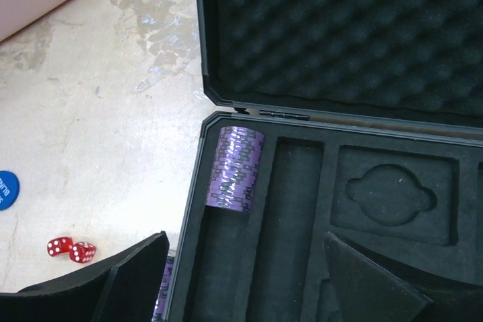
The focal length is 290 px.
axial distance tip to the case @ (402, 176) (cm) = 9.0
the red die @ (60, 245) L-R distance from jaws (cm) = left: 19.8
L/R of the blue disc @ (1, 189) w.r.t. gripper = left
